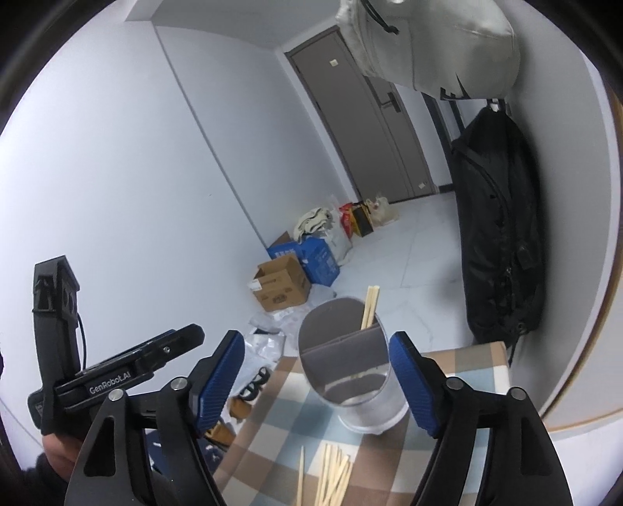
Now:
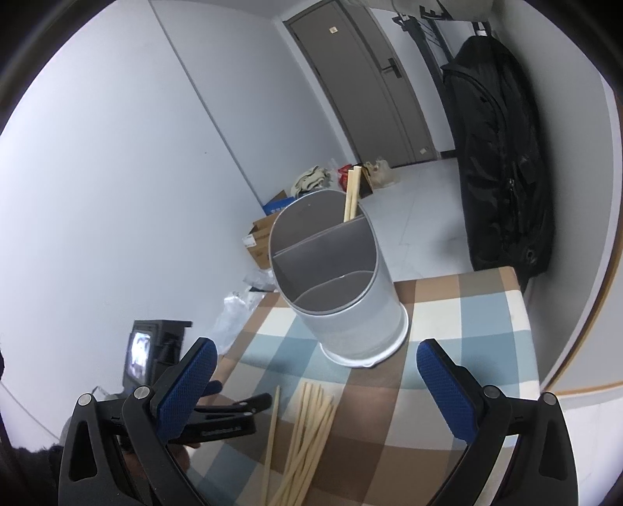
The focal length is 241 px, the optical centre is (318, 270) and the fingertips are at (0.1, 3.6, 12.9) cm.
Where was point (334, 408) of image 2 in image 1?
[350, 465]
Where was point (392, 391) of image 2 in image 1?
[397, 452]
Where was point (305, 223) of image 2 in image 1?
[327, 325]
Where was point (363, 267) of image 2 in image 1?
[377, 367]
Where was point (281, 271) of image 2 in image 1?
[307, 365]
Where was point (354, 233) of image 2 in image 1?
[370, 340]
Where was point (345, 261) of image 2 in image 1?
[361, 358]
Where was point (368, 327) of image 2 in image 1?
[379, 410]
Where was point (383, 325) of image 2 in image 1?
[390, 407]
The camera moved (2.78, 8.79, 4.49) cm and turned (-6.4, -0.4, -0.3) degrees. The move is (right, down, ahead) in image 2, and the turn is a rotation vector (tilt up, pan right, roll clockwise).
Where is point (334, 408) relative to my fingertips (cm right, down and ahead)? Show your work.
Same point in image 1: (350, 465)
Lens distortion: too large to triangulate
Depth ≈ 22.9 cm
Right of the camera ≈ 1.7 cm
Down from the camera ≈ 14.9 cm
From the fingertips = (right, down, depth) − fingertips = (1.7, 14.9, 22.9) − (0.1, 3.6, 12.9) = (1.6, 11.3, 10.0) cm
Between the fingers? no
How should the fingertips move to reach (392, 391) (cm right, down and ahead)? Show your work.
Same point in image 1: (397, 452)
Lens distortion: too large to triangulate
Depth ≈ 21.8 cm
Right of the camera ≈ 7.7 cm
Down from the camera ≈ 12.5 cm
From the fingertips = (right, down, depth) − fingertips = (7.7, 12.5, 21.8) − (0.1, 3.6, 12.9) = (7.6, 8.9, 8.9) cm
Between the fingers? no
